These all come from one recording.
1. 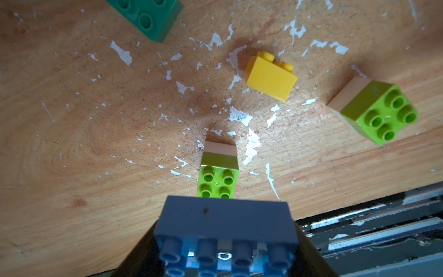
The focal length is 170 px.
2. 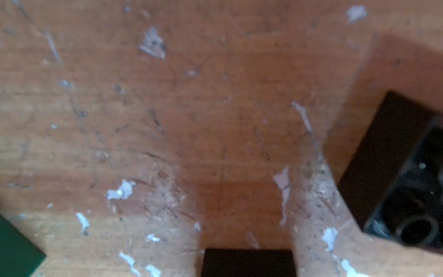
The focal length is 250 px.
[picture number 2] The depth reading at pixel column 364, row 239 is 82 millimeters.
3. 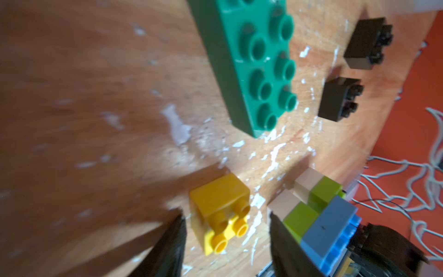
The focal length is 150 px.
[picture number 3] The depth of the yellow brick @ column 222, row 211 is 82 millimeters.
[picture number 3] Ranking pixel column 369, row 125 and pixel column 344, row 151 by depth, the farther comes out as pixel column 369, row 125.
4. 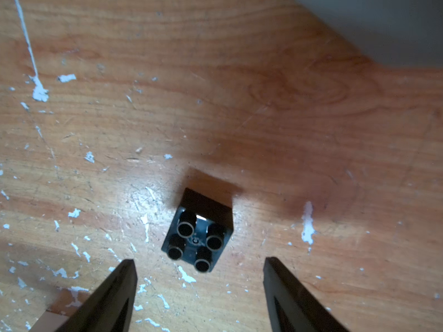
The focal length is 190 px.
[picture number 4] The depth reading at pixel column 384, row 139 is 104 millimeters.
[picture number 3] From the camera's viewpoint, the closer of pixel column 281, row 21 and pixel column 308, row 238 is pixel column 281, row 21.
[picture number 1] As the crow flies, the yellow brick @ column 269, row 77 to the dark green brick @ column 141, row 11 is 95 millimeters.
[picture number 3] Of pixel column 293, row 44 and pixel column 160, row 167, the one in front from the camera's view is pixel column 160, row 167.
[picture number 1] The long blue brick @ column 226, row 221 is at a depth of 74 millimeters.
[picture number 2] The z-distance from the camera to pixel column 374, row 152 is 62 millimeters.
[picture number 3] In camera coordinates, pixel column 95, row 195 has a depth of 61 millimeters.
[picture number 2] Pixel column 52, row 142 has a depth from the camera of 79 millimeters.
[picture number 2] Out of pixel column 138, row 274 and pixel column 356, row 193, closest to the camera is pixel column 356, row 193.
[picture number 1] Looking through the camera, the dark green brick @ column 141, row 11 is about 110 millimeters away.
